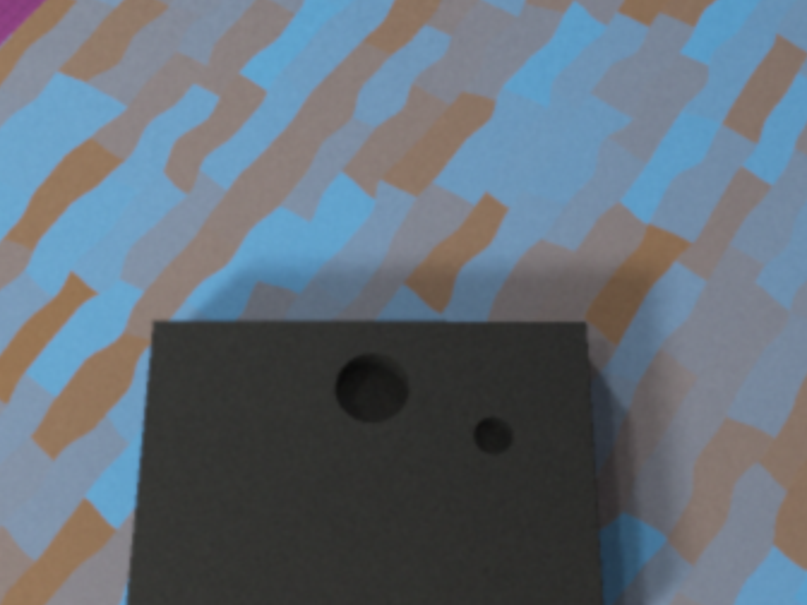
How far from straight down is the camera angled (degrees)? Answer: 25
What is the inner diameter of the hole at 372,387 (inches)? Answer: 0.8
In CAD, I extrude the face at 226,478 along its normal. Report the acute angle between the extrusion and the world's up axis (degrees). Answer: 0
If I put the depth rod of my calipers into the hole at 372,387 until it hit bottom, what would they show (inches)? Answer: 0.4
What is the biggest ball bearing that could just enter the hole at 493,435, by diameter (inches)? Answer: 0.4
